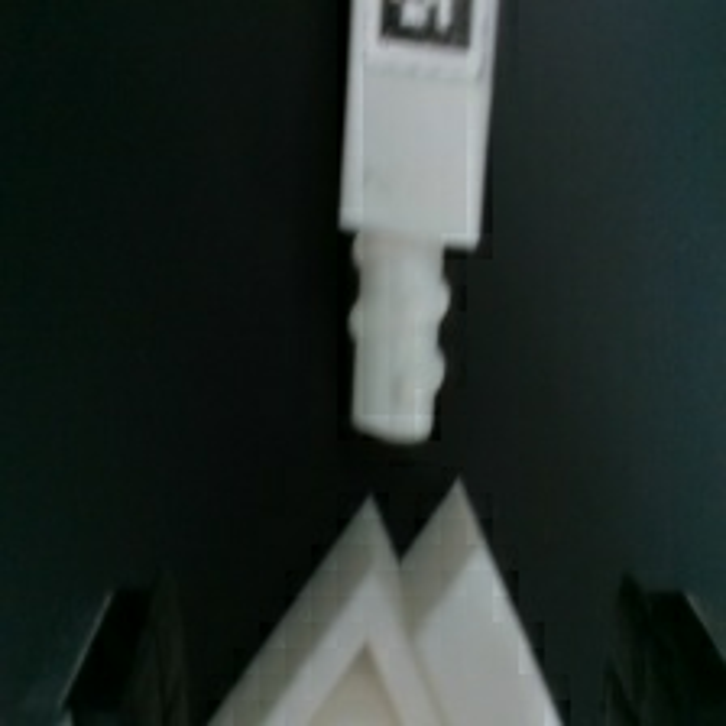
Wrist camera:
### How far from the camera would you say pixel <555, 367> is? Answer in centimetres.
14.3 cm

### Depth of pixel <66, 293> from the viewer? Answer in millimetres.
141 mm

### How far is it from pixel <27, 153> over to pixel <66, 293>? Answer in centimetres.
2.3 cm

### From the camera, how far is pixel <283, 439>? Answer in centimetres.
14.3 cm

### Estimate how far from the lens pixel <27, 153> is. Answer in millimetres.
138 mm

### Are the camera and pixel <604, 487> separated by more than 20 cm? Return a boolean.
False

